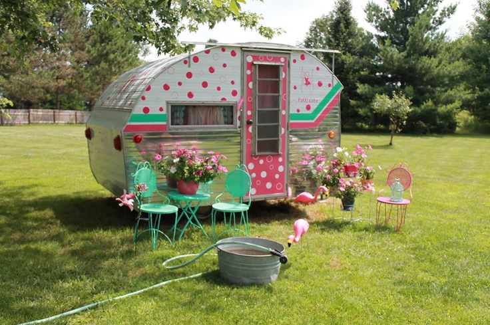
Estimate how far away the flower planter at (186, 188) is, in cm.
628.1
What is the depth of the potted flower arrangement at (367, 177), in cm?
734.8
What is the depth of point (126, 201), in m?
5.328
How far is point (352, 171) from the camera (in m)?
7.340
